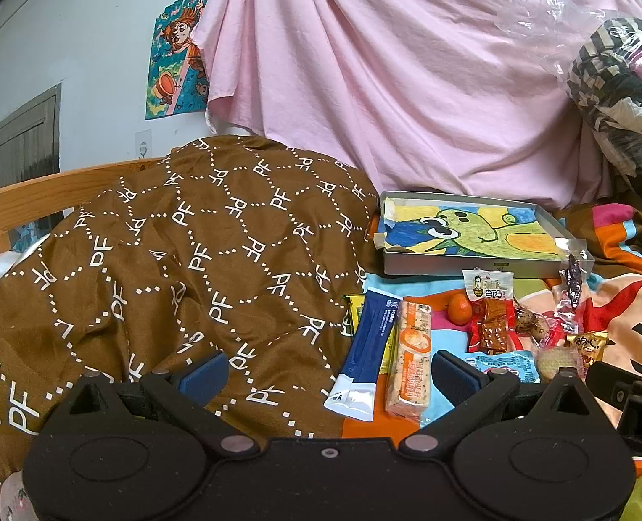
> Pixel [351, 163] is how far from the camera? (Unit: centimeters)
60.0
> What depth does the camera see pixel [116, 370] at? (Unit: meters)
0.205
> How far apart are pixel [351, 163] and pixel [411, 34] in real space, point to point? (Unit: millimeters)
325
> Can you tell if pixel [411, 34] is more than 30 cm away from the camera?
yes
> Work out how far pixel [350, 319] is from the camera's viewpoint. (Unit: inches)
14.1
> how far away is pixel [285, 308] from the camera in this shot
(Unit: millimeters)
317
